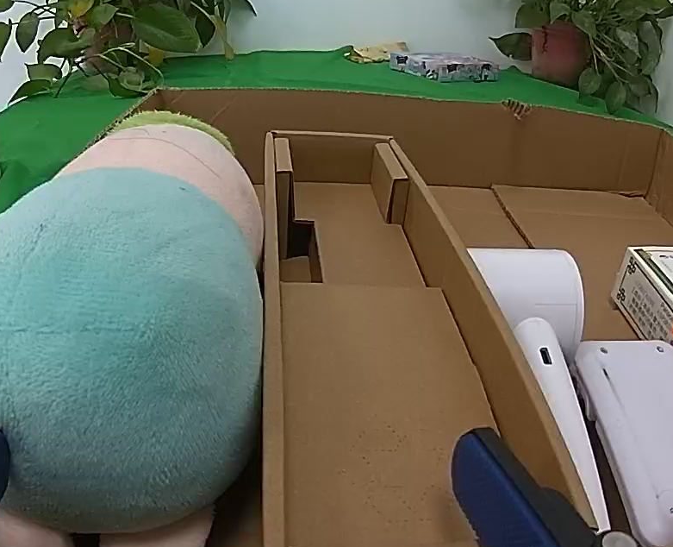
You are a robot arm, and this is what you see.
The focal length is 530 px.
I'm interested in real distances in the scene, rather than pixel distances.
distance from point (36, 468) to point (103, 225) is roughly 0.058 m
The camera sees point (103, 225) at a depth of 0.115 m.
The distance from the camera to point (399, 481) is 0.134 m.
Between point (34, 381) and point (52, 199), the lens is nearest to point (34, 381).
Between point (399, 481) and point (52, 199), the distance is 0.118 m.
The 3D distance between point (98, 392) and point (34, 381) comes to 0.014 m.
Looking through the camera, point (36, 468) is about 0.095 m away.
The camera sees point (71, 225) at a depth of 0.112 m.
